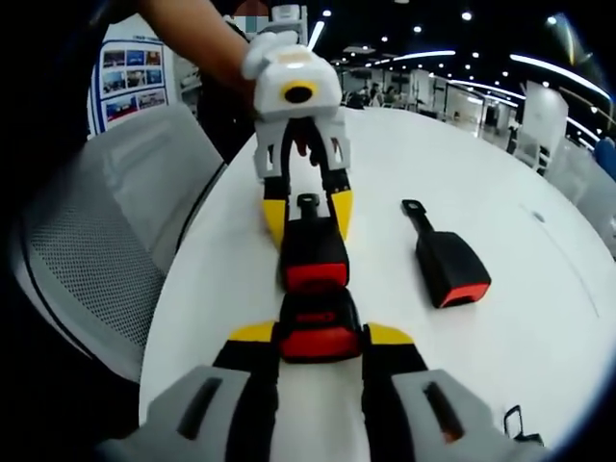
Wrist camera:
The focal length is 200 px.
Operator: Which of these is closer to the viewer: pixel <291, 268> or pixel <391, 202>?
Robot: Pretty sure it's pixel <291, 268>.
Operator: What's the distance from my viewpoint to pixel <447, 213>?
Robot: 23.0 centimetres or so.
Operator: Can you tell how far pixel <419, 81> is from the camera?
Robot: Approximately 381.2 centimetres.
